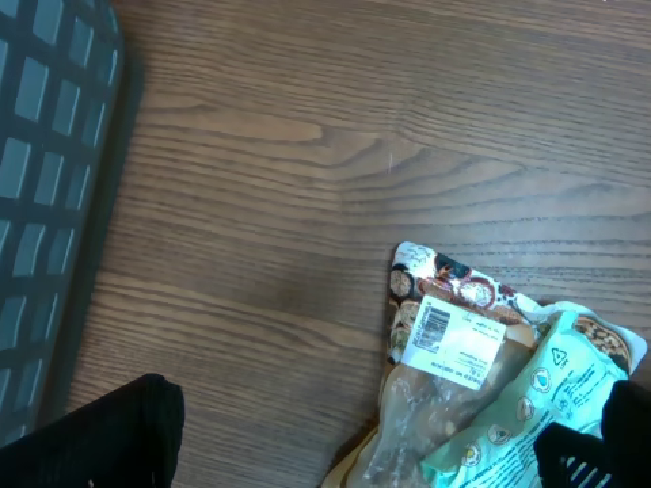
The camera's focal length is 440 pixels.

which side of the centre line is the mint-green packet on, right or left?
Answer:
Right.
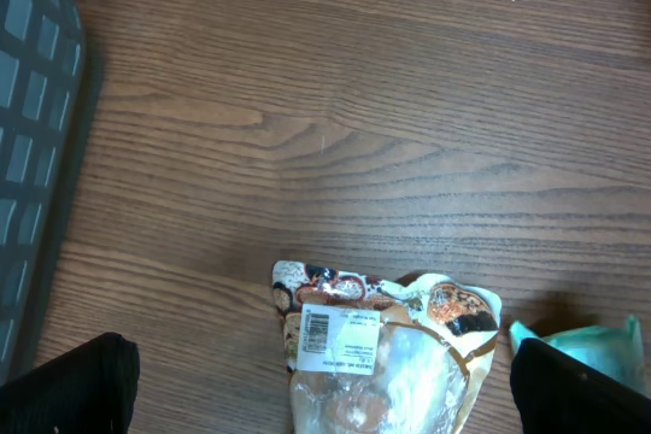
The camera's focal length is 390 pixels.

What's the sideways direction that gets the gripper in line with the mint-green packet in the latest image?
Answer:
Right.
